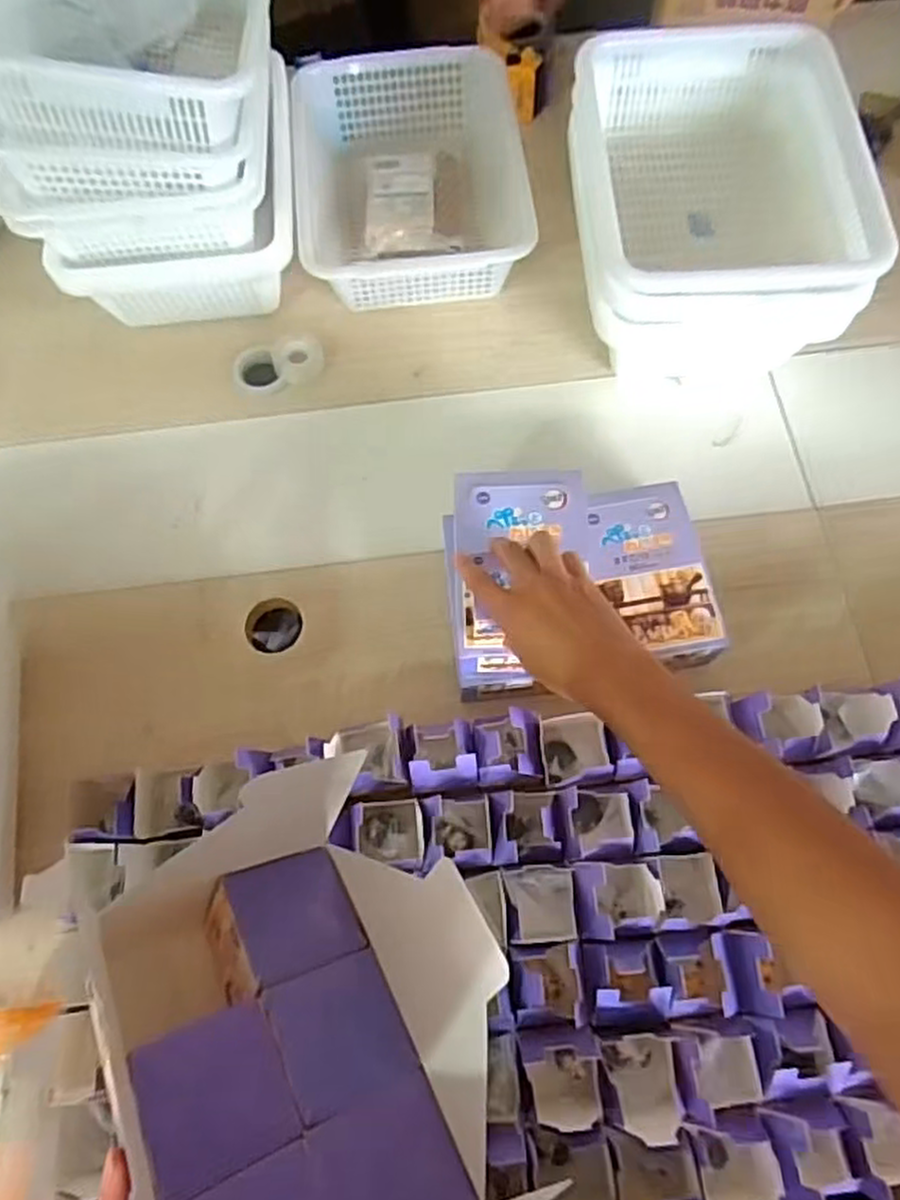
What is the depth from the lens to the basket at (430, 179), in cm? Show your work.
Edge pixels: (413, 49), (413, 306)
Physical size across the line of sight ≈ 31.5 cm
Apparent size = 306 - 49 = 257 px
Focal length ≈ 750 px
Distance = focal length × physical size / apparent size = 750 × 31.5 / 257 = 91.9 cm
